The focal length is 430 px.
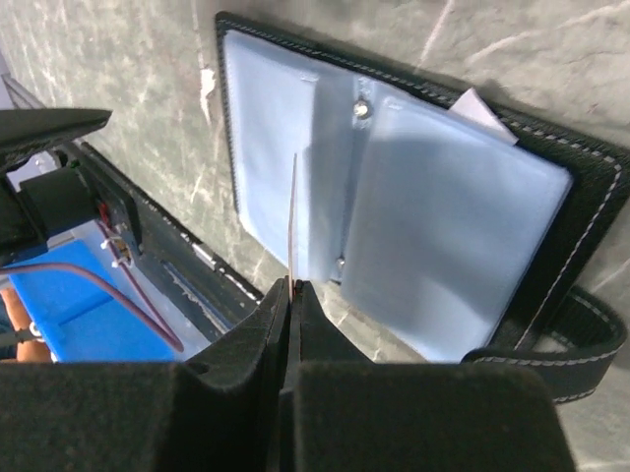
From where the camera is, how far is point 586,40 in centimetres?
9.3

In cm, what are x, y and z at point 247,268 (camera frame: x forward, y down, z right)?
(27.6, 2.1, -4.4)

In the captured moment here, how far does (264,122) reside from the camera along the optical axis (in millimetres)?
173

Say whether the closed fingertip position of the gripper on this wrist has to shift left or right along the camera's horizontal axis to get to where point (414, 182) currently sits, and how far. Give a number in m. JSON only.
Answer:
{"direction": "right", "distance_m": 0.039}

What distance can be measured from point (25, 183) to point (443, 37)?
434 millimetres

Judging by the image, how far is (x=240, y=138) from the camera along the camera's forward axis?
0.19 meters

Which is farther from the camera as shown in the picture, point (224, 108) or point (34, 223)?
point (34, 223)

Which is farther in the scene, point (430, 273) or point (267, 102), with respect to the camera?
point (267, 102)

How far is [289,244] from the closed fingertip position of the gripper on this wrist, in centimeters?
4.0

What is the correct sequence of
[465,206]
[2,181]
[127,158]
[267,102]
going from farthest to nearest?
[2,181], [127,158], [267,102], [465,206]

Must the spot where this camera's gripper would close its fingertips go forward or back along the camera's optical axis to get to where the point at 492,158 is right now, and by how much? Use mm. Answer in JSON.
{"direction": "back", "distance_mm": 38}

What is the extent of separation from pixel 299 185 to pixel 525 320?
9.4 cm

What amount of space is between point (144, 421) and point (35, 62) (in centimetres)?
53.7

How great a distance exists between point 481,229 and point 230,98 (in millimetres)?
119

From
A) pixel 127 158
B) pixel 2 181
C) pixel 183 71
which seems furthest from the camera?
pixel 2 181

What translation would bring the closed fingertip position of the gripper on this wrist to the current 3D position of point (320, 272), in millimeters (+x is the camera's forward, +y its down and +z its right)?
(41, -2, 10)

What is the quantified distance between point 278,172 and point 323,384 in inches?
6.05

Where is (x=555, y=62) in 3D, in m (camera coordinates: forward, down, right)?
(0.099, -0.041, 0.056)

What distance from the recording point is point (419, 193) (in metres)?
0.13

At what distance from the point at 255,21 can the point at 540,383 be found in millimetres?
169

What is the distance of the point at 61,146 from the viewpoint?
47.2 cm

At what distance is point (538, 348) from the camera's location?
0.14m

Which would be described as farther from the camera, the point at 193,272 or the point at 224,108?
the point at 193,272

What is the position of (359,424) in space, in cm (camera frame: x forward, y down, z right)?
(3.0, 1.3, 0.3)

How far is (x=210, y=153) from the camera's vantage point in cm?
24.5

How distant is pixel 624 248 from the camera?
0.11m

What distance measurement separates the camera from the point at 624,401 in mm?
124
